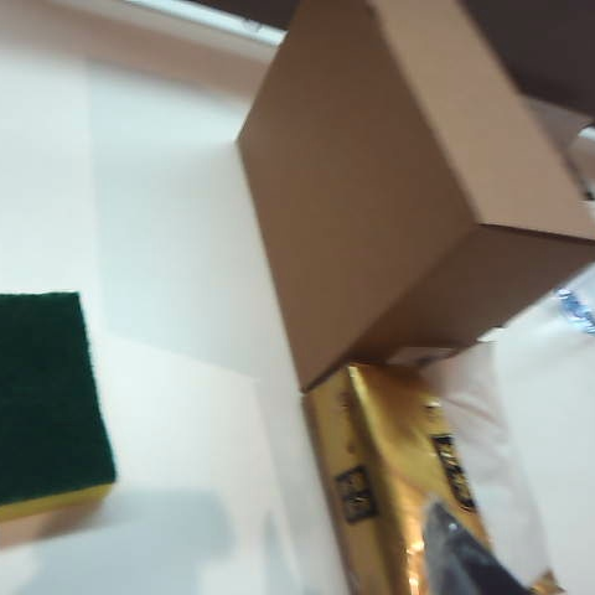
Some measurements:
(1) Sideways distance, fingertips to the tissue pack @ 412,485 in cm?
Solution: 8.5 to the right
(2) Quick check: fingertips to the tissue pack @ 412,485, along the approach axis, how far in cm?
Solution: 14.1
